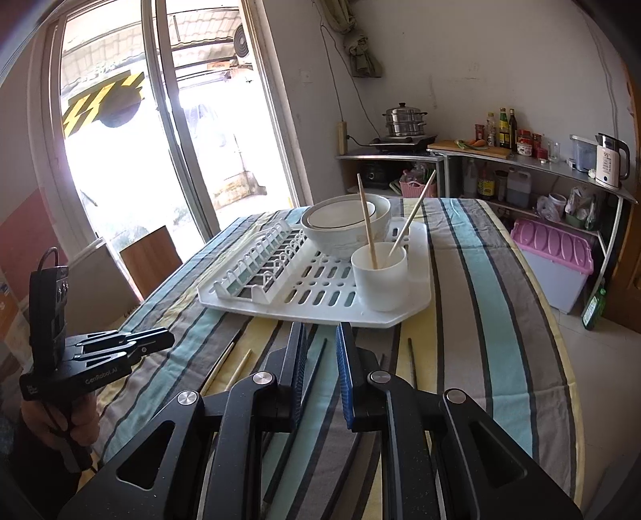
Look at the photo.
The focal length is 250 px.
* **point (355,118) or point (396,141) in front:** point (396,141)
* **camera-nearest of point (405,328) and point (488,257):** point (405,328)
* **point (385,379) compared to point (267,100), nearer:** point (385,379)
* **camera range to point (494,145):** 1083mm
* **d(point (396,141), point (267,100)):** 831mm
